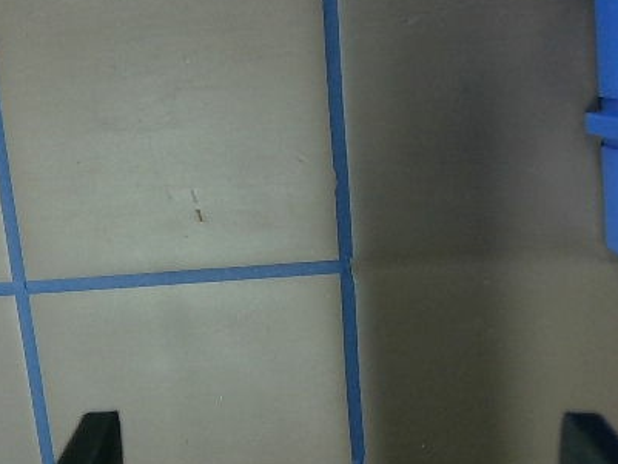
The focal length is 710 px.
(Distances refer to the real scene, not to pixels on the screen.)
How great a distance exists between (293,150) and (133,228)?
0.421ft

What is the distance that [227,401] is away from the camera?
536 mm

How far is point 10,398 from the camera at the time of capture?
1.768 ft

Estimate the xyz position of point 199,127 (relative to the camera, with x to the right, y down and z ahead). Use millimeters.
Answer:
(-76, -73, 489)

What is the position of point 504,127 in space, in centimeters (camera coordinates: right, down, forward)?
(13.1, -7.1, 48.6)

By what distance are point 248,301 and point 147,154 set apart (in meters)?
0.13

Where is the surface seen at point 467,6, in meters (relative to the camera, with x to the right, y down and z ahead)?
(0.104, -0.148, 0.468)

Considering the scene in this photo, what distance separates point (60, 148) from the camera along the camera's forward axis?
493mm

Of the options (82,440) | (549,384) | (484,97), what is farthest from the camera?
(549,384)

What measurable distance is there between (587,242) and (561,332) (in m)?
0.07

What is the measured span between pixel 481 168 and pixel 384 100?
8.1 centimetres

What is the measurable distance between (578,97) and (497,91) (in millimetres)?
54

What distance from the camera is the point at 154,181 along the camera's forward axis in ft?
1.63

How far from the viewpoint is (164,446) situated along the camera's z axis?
0.55 meters

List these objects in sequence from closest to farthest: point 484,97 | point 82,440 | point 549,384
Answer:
point 82,440 < point 484,97 < point 549,384

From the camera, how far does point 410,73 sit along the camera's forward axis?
1.569ft

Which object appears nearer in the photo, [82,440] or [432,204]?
[82,440]

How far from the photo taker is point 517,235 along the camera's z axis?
50.3 cm

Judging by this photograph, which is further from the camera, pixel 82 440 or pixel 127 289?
pixel 127 289

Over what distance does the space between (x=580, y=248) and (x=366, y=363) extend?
0.17 m

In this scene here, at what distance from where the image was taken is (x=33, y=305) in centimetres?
52.1

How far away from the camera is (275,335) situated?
1.716ft

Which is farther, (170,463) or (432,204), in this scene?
(170,463)
